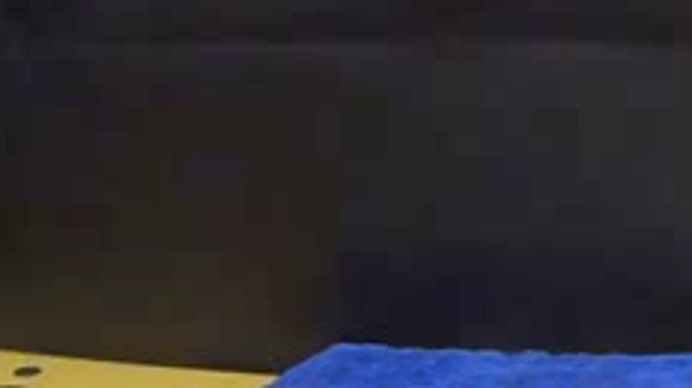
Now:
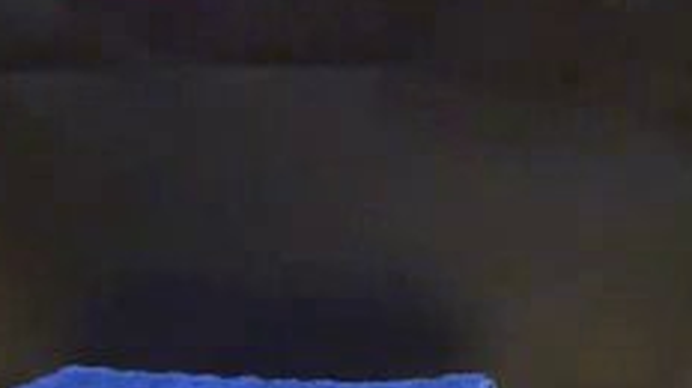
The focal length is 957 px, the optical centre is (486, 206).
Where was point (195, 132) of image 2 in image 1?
[509, 105]
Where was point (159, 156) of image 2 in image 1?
[470, 129]
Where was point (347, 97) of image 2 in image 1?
[666, 73]
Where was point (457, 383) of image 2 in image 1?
out of view
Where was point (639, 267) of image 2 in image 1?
out of view
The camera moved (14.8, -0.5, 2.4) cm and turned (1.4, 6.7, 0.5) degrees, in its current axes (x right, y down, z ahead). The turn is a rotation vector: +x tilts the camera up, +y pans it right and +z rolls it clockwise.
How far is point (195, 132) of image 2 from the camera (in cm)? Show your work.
In image 1: (509, 105)
Lens distortion: too large to triangulate
Depth ≈ 67.7 cm
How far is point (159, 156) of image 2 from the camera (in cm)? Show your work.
In image 1: (470, 129)
Lens distortion: too large to triangulate
Depth ≈ 68.3 cm
